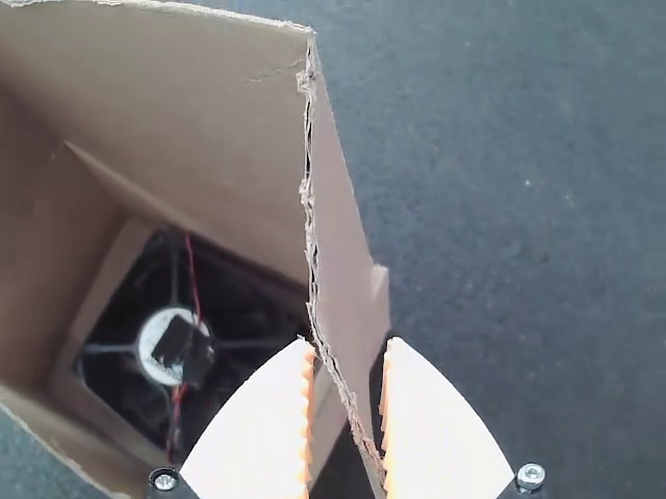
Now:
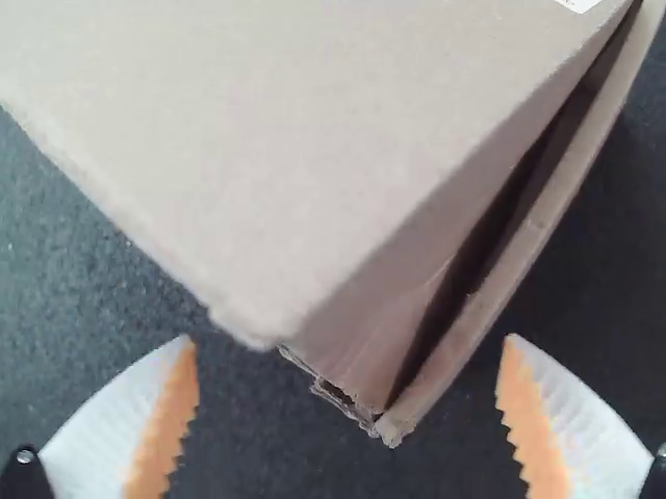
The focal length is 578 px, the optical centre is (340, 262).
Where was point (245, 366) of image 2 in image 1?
out of view
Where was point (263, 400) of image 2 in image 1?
out of view
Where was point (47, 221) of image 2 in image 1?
out of view
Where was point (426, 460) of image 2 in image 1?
out of view
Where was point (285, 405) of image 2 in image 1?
out of view
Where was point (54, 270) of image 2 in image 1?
out of view
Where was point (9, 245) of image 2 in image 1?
out of view
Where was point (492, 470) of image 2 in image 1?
out of view
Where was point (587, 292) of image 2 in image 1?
out of view
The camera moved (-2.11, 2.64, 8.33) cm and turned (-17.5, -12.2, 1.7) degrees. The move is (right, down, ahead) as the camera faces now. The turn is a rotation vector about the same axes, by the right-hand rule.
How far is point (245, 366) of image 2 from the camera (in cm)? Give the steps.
Same point in image 1: out of view, so can't triangulate
Estimated depth ≈ 22.7 cm
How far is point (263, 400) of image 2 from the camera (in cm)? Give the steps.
Same point in image 1: out of view, so can't triangulate
Estimated depth ≈ 22.3 cm
